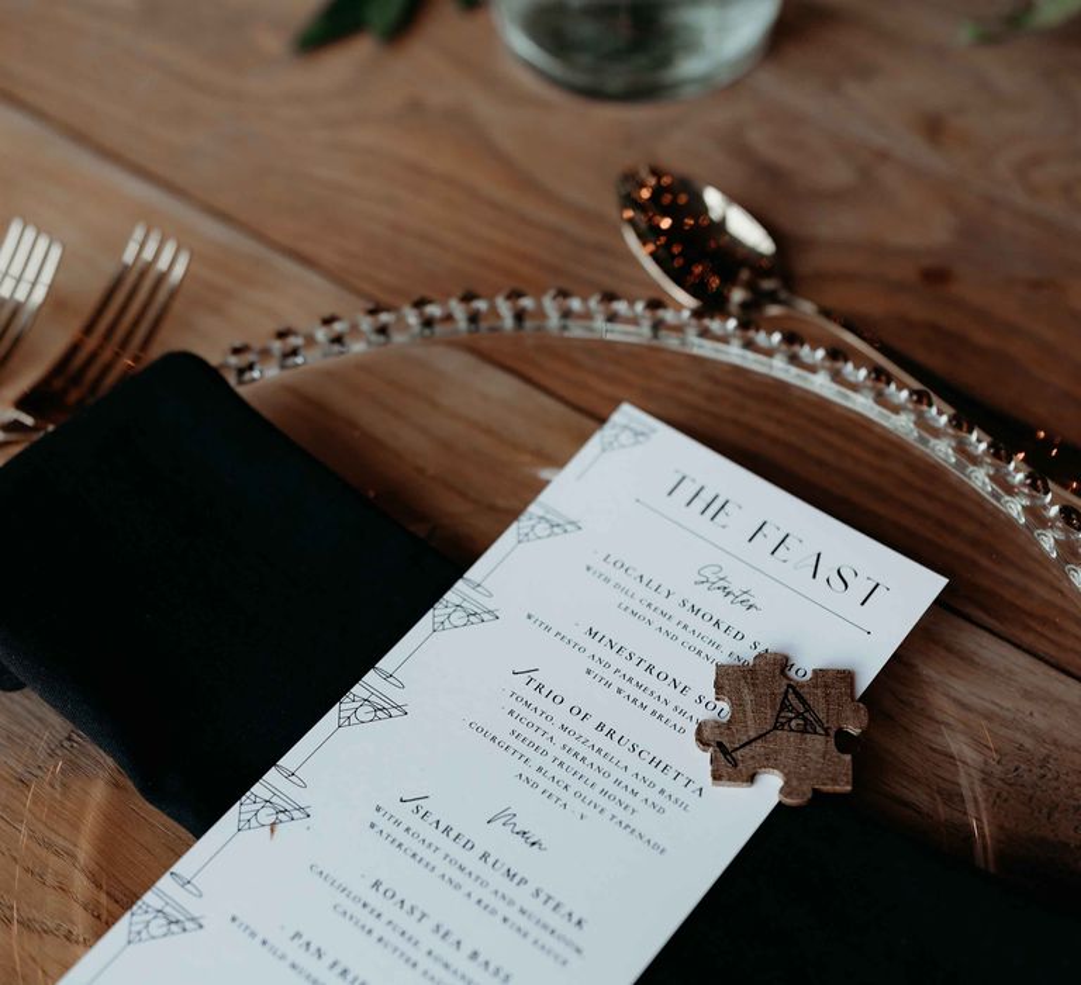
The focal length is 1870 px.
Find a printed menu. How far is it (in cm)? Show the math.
Pixel: (528, 743)
Opposite edges: (71, 982), (838, 525)
Apparent size = √((838 - 71)² + (982 - 525)²) = 893 px
True size ≈ 21.7 cm
Distance = focal length × true size / apparent size = 1870 × 21.7 / 893 = 45.4 cm
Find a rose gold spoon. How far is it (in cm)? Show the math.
Pixel: (756, 287)
Opposite edges: (617, 186), (1077, 481)
Apparent size = √((1077 - 617)² + (481 - 186)²) = 546 px
True size ≈ 17.0 cm
Distance = focal length × true size / apparent size = 1870 × 17.0 / 546 = 58.2 cm
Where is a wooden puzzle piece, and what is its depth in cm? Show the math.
Pixel: (781, 728)
Opposite edges: (700, 722), (862, 731)
Apparent size = √((862 - 700)² + (731 - 722)²) = 162 px
True size ≈ 3.9 cm
Distance = focal length × true size / apparent size = 1870 × 3.9 / 162 = 45.0 cm
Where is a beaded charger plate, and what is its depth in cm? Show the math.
Pixel: (769, 418)
Opposite edges: (26, 697), (1073, 579)
Apparent size = √((1073 - 26)² + (697 - 579)²) = 1054 px
True size ≈ 29.0 cm
Distance = focal length × true size / apparent size = 1870 × 29.0 / 1054 = 51.5 cm
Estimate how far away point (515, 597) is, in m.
0.483
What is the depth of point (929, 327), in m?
0.573
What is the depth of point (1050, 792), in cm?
45.8
